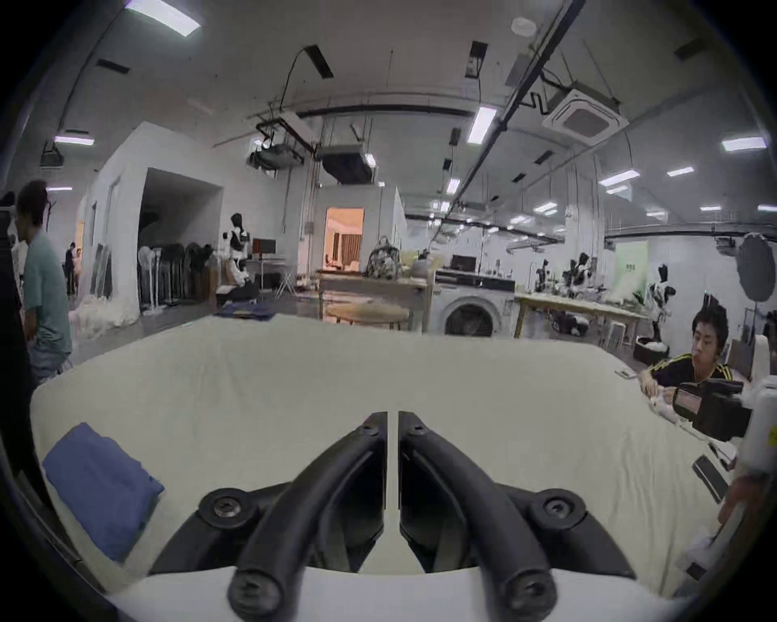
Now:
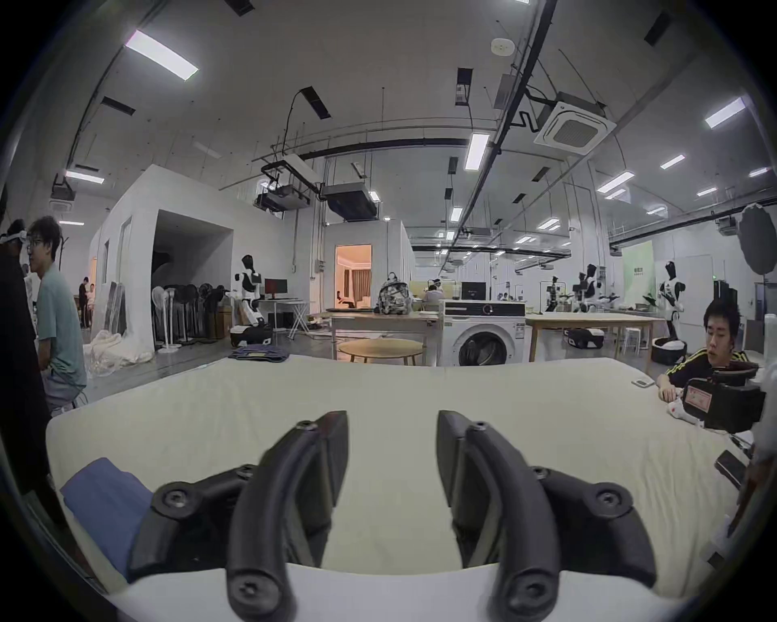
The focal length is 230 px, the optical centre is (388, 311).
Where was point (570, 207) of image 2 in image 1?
[570, 195]
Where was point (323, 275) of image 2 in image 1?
[313, 237]
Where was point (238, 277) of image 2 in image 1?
[226, 236]
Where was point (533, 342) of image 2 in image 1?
[519, 321]
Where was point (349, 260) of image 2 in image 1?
[340, 224]
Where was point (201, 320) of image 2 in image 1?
[187, 281]
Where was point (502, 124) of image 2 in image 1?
[511, 102]
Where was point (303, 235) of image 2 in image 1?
[294, 195]
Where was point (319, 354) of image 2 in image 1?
[305, 314]
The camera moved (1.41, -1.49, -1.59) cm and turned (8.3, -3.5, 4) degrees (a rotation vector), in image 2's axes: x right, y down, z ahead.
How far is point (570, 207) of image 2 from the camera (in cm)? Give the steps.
Match in image 1: (570, 195)
Lens distortion: too large to triangulate
Depth: about 493.9 cm
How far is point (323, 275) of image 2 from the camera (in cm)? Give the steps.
Match in image 1: (313, 237)
Lens distortion: small
Without the rotation = (313, 237) rotated by (-8.3, 3.5, -4) degrees = (327, 278)
Parallax in x = 327 - 323 = 4 px, too small to triangulate
Depth: about 660.8 cm
